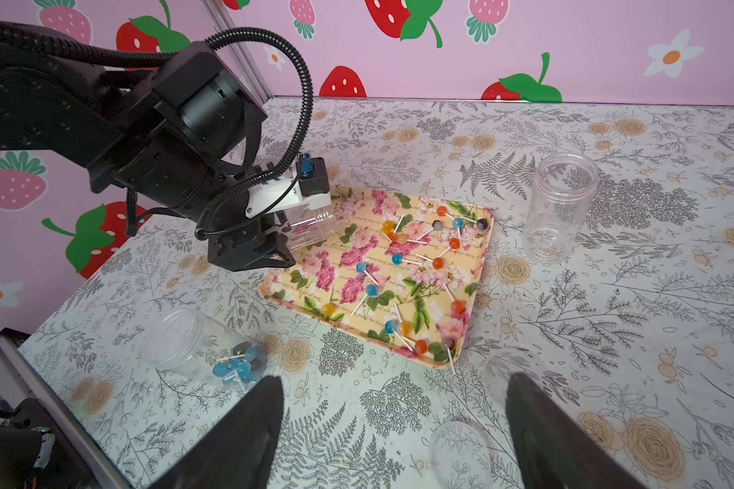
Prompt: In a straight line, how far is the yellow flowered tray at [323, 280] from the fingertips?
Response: 12.8 inches

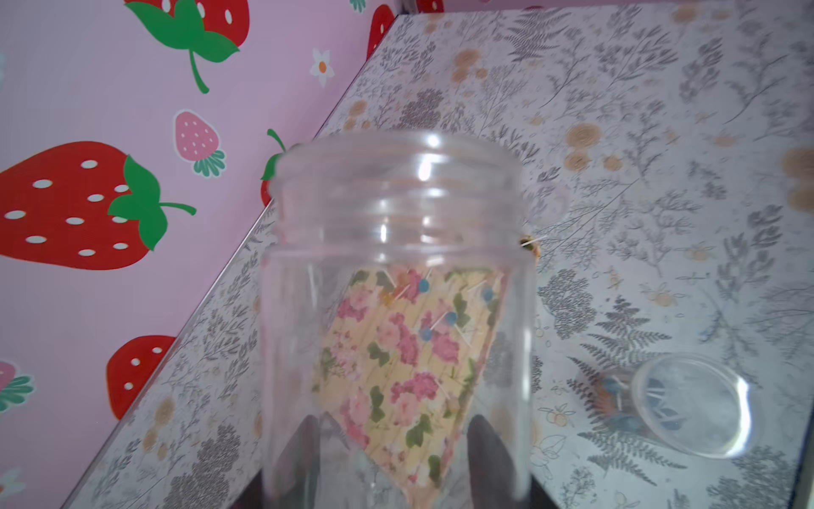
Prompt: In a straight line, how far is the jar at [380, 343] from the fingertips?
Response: 1.7 inches

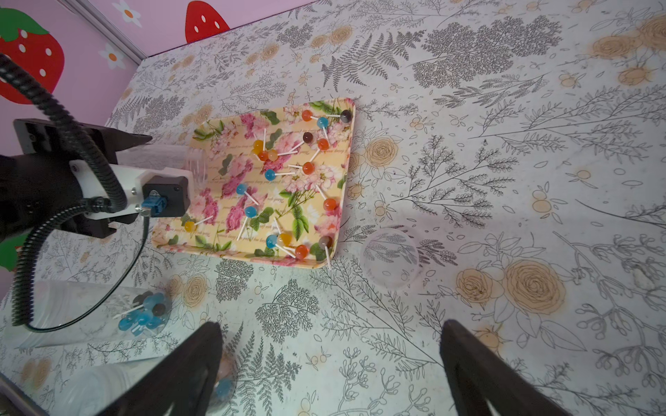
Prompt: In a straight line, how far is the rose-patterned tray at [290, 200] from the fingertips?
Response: 8.6 inches

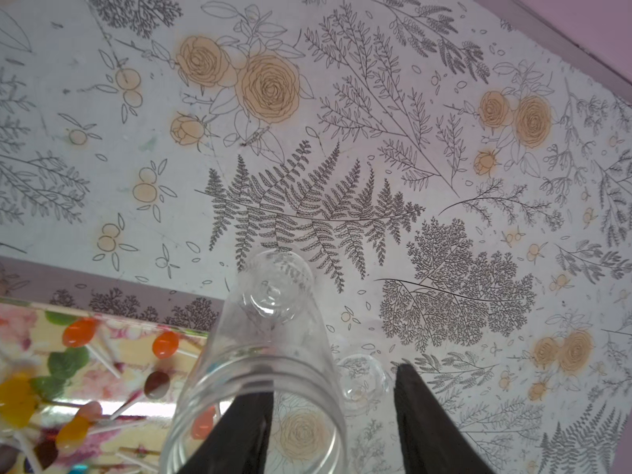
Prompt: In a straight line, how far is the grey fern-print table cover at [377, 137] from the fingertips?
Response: 6.1 inches

